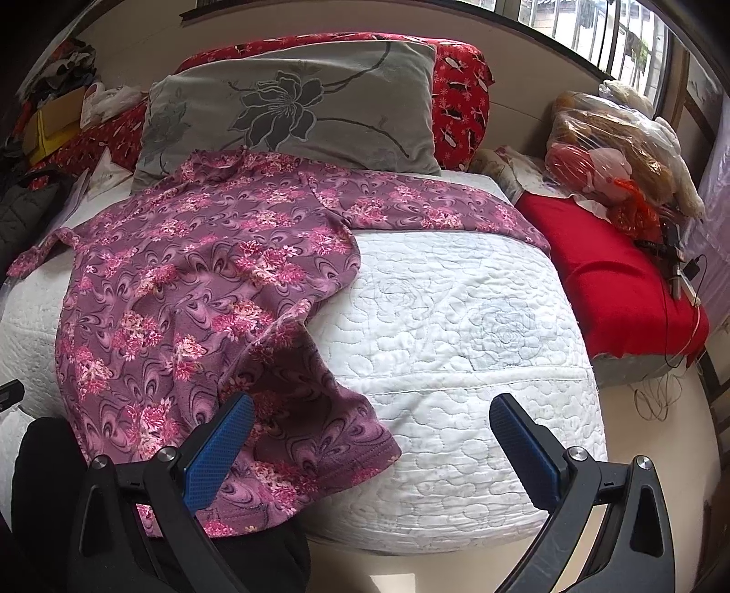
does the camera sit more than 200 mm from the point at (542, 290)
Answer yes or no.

yes

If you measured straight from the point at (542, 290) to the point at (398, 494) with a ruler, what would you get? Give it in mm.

298

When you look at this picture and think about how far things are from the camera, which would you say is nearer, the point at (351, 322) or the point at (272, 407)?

point at (272, 407)

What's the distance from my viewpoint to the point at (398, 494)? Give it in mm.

200

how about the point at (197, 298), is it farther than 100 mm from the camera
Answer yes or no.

yes

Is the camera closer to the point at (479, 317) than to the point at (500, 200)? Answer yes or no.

yes

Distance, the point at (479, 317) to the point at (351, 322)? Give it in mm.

133

